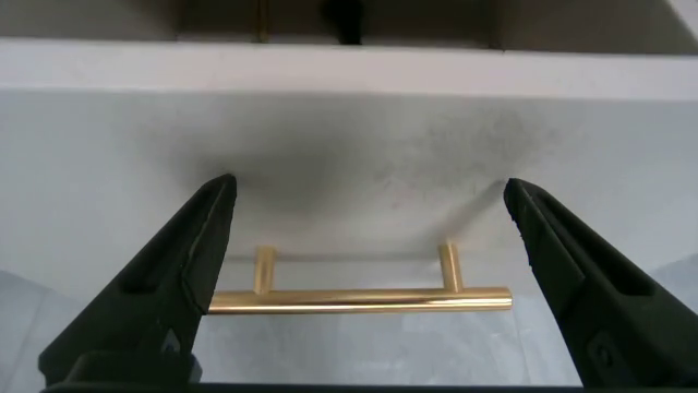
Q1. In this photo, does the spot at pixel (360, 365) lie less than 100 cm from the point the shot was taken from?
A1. Yes.

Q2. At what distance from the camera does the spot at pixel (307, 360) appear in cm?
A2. Around 50.8 cm.

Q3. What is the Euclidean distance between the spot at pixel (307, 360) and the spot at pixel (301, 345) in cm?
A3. Around 2.2 cm.

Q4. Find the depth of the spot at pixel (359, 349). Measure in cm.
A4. Around 51.7 cm.

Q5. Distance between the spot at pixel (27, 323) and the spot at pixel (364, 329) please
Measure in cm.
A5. Around 49.3 cm.

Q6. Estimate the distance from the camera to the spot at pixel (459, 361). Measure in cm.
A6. Around 51.4 cm.

